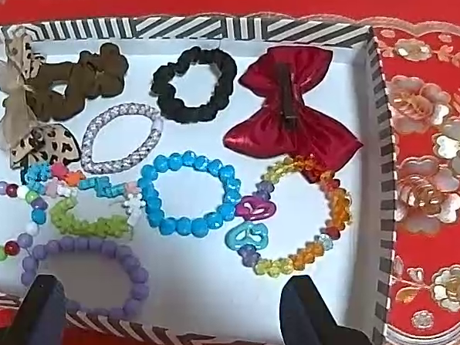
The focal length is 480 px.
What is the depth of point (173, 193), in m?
0.293
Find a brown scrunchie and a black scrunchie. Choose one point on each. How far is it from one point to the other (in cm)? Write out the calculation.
Brown scrunchie: at (98, 76), depth ≈ 34.6 cm
Black scrunchie: at (170, 107), depth ≈ 32.8 cm
Offset across the image ≈ 5.9 cm
Depth offset = 34.6 - 32.8 = 1.8 cm
Distance = √(offset across the image² + depth offset²) = √(5.9² + 1.8²) = 6.2 cm
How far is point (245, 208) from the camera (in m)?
0.276
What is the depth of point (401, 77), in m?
0.321
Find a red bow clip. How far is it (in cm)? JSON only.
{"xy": [286, 124], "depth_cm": 29.1}
